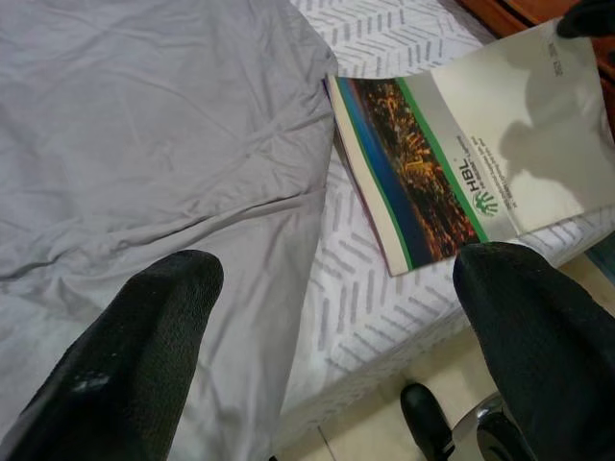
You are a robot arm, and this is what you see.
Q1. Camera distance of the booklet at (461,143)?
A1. 39.7 cm

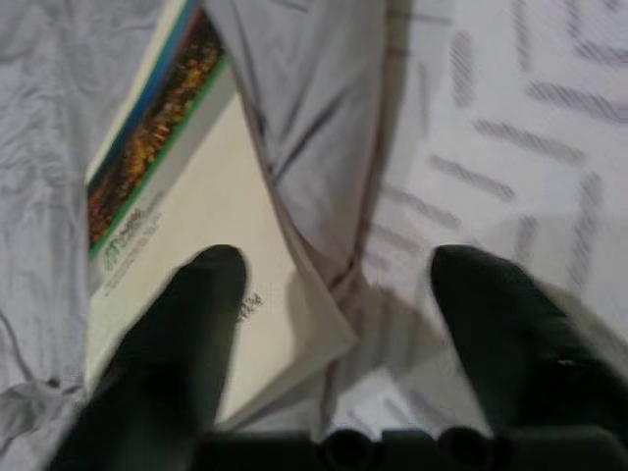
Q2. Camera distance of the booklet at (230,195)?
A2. 16.7 cm

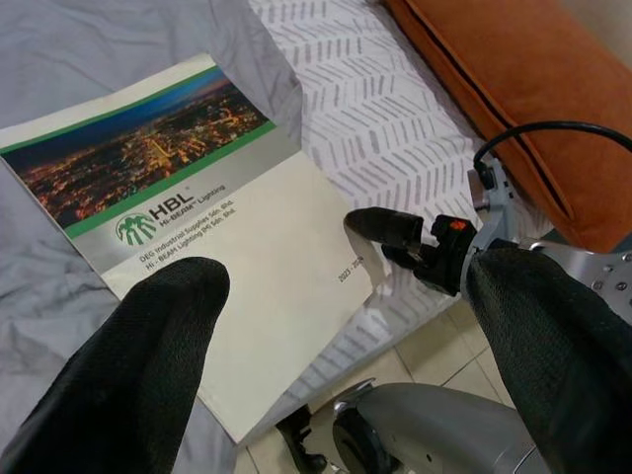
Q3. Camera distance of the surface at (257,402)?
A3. 26.5 cm

